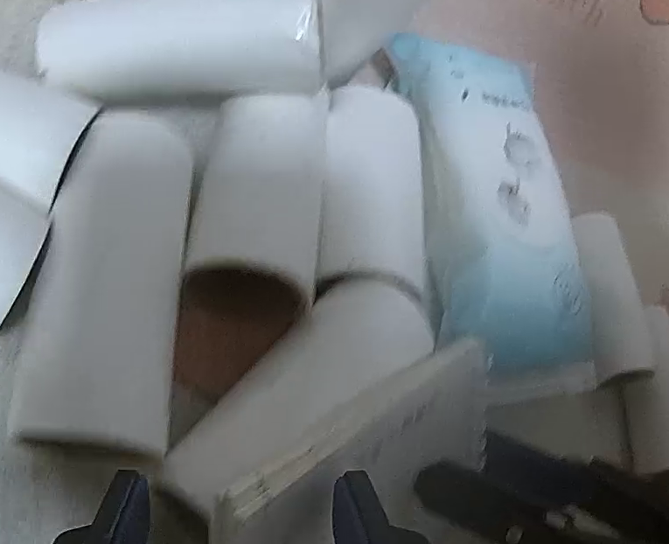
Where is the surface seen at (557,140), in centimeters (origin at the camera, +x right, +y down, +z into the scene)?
(17.9, -10.7, 39.7)

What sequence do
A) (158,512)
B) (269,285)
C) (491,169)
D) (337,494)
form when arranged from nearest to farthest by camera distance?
(337,494) → (158,512) → (269,285) → (491,169)

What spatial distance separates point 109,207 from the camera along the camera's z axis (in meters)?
0.140

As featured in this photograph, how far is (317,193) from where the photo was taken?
183mm

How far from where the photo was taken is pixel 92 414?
11.1 centimetres

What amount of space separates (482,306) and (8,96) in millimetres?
192

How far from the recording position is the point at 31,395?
113 millimetres

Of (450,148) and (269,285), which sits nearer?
(269,285)

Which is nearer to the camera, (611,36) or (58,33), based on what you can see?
(58,33)

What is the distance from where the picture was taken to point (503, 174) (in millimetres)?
241

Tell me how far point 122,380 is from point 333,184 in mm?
111

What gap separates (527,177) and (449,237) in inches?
2.19

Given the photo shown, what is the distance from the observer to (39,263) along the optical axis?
133 mm

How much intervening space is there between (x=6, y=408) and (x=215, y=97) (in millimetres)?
127

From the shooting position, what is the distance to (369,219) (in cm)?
19.4

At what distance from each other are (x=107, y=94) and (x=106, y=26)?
0.025m

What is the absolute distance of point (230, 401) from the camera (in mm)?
154

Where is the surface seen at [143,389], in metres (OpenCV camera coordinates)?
(-0.046, 0.028, 0.122)

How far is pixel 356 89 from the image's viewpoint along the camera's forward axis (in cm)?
22.9

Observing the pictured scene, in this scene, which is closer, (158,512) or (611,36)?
(158,512)

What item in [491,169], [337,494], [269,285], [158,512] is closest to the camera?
[337,494]

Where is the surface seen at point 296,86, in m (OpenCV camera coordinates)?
(-0.011, -0.065, 0.180)

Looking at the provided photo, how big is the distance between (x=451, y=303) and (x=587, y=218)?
0.452 ft
